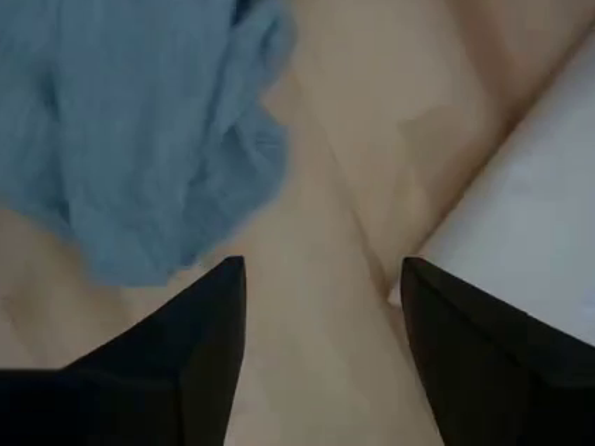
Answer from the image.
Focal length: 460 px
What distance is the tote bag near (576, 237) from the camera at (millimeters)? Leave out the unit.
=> 268
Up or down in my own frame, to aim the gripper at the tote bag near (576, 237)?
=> down
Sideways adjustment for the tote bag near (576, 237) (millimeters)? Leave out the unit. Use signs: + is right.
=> 164
